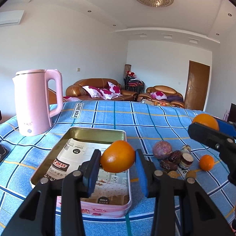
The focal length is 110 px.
With the purple passion fruit at (162, 150) as zero, what's the depth of the open pink tin at (99, 130)? Round it. 2 in, approximately.
How far is the blue checked cloth at (157, 119) from me, looking through this camera? Round it. About 18 in.
What's the range from the camera to the small tangerine at (206, 163)? Round it. Somewhere near 8 in.
How far does the spot at (46, 158) sit from the purple passion fruit at (162, 150)? Round it. It's about 9 in.
What depth does the camera see the orange at (117, 154) at? Round it. About 4 in from the camera.
How far into the scene is the spot at (45, 115), counting from the camera? Round it. 13 in, roughly.
